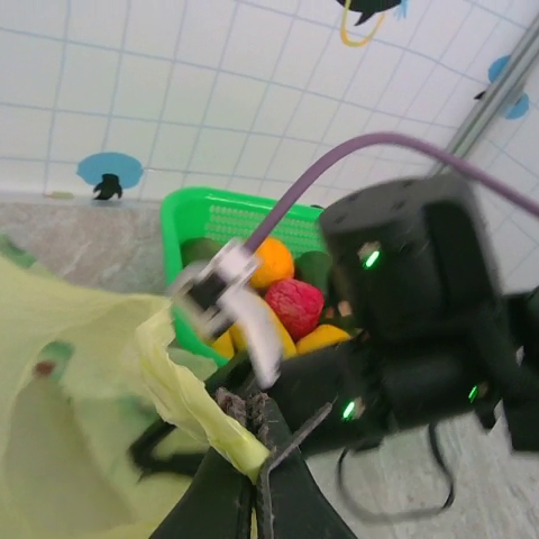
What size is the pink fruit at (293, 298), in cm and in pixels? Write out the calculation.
True size ~ 6.4 cm
Edges: (281, 280), (314, 327)
Apparent size = sqrt((314 - 281)**2 + (327 - 280)**2) = 57 px
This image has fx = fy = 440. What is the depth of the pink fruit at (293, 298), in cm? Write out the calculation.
Distance from the camera = focal length * true size / apparent size = 440 * 6.4 / 57 = 49.4 cm
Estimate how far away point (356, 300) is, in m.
0.202
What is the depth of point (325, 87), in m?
0.653
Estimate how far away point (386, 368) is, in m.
0.214
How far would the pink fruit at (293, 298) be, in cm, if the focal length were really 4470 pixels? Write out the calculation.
Distance from the camera = focal length * true size / apparent size = 4470 * 6.4 / 57 = 501.9 cm
